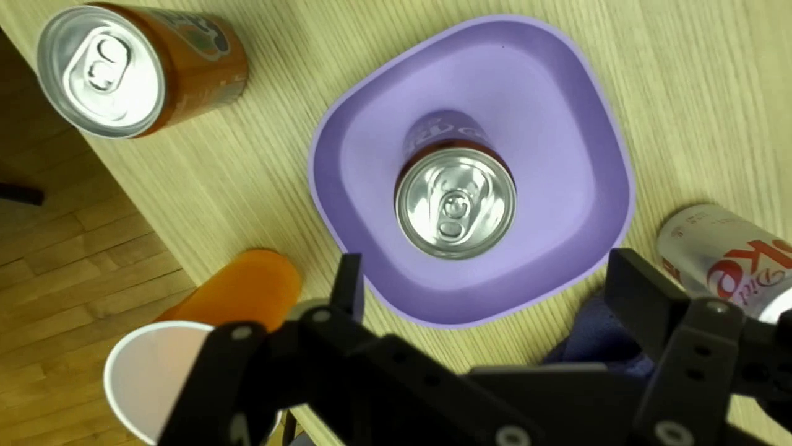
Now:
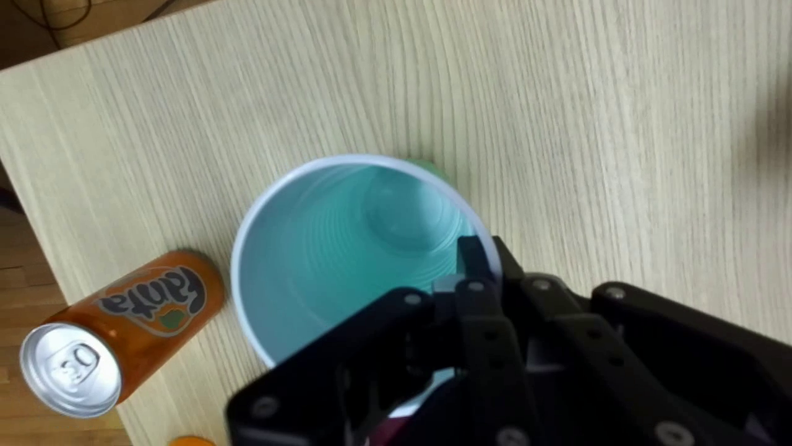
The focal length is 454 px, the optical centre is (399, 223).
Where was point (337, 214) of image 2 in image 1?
out of view
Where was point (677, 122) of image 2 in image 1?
out of view
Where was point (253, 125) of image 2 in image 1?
out of view
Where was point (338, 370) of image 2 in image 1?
on the gripper
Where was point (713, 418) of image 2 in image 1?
on the gripper
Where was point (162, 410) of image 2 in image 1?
[214, 224]
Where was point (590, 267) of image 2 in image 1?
out of view
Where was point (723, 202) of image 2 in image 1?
out of view
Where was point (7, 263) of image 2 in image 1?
[6, 257]
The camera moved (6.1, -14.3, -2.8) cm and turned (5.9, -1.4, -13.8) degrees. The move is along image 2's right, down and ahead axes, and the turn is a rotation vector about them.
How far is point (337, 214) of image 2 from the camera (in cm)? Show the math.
In image 1: out of view, so can't triangulate
Estimated depth ≈ 23.1 cm
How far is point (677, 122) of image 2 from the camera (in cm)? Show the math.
In image 1: out of view, so can't triangulate
Estimated depth ≈ 25.2 cm
